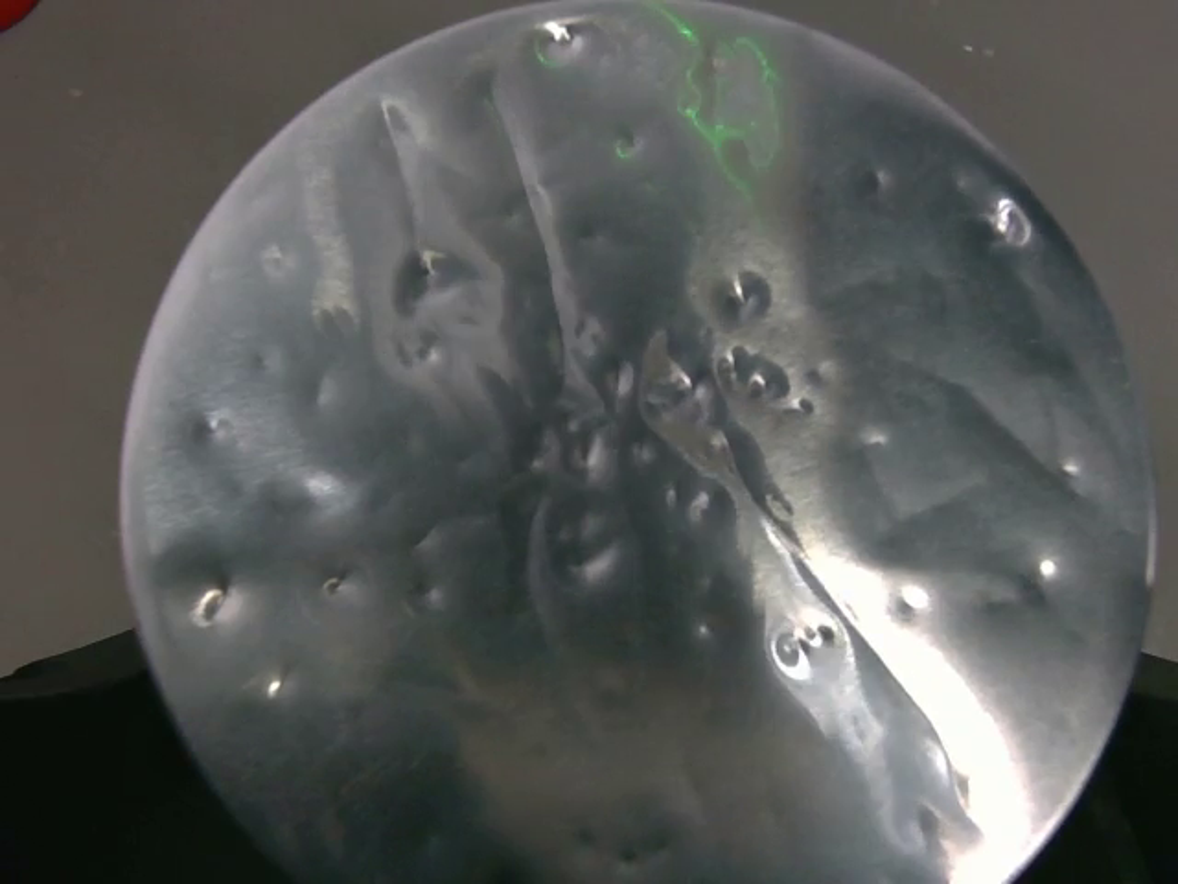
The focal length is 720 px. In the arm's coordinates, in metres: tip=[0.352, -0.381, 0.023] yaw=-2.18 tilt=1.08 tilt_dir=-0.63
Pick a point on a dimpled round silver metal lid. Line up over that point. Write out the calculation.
Dimpled round silver metal lid: at (635, 487)
Where the gripper would land: (603, 535)
Error right in the image ≈ 0.001 m
Error up in the image ≈ -0.004 m
Image right, in the arm's axes = (cos(yaw), sin(yaw)) = (cos(-2.18), sin(-2.18)) = (-0.572, -0.820)
Image up, in the arm's axes = (-sin(yaw), cos(yaw)) = (0.820, -0.572)
Move = error right × image right + error up × image up = 0.001 × (-0.572, -0.820) + (-0.004) × (0.820, -0.572) = (-0.004, 0.001) m
Target = tip + move = (0.352, -0.381) + (-0.004, 0.001) = (0.348, -0.380) m
Length of the move = √((-0.004)² + 0.001²) = 0.004 m
Lined up before moving (within 0.02 m)? 0.004 < 0.02, so yes
